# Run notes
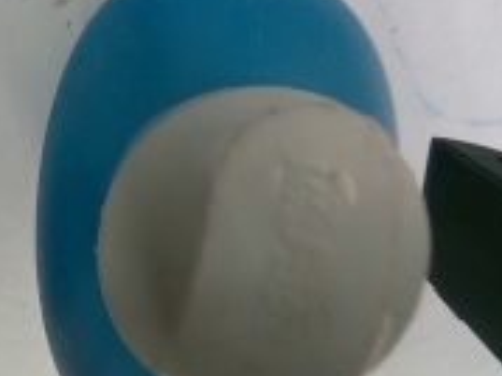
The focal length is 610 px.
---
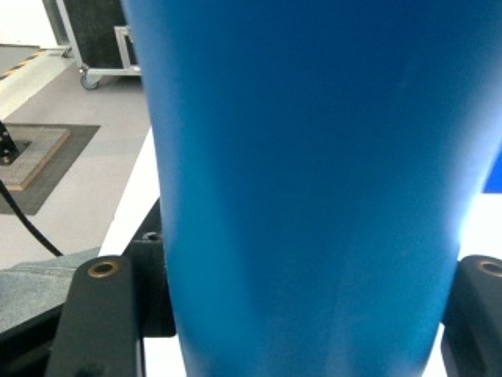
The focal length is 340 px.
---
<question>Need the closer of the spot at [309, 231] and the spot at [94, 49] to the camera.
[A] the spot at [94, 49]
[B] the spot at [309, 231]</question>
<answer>B</answer>
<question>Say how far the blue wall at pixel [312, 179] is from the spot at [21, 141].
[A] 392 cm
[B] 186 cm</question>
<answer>B</answer>
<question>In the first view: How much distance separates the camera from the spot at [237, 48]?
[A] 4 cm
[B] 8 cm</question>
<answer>B</answer>
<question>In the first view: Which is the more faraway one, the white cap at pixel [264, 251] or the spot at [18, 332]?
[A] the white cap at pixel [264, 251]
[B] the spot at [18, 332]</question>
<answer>B</answer>
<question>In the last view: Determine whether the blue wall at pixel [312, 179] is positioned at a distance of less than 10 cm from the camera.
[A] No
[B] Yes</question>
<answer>B</answer>
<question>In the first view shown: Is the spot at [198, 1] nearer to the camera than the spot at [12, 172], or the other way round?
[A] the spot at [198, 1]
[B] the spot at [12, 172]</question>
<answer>A</answer>
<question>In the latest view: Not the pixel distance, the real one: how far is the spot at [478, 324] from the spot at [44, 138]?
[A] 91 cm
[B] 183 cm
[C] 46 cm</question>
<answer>B</answer>
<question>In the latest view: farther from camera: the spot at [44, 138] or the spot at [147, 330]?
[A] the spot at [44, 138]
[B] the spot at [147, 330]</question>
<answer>A</answer>
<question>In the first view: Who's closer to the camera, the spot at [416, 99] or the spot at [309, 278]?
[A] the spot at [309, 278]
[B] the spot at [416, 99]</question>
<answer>A</answer>
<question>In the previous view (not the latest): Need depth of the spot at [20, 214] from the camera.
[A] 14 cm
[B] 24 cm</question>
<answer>B</answer>
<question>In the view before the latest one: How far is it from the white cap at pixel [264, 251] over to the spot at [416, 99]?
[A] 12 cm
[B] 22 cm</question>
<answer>B</answer>
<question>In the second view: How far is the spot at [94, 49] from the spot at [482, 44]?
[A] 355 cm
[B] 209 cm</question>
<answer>B</answer>
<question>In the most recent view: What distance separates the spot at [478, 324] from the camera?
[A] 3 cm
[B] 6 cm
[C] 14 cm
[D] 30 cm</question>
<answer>B</answer>
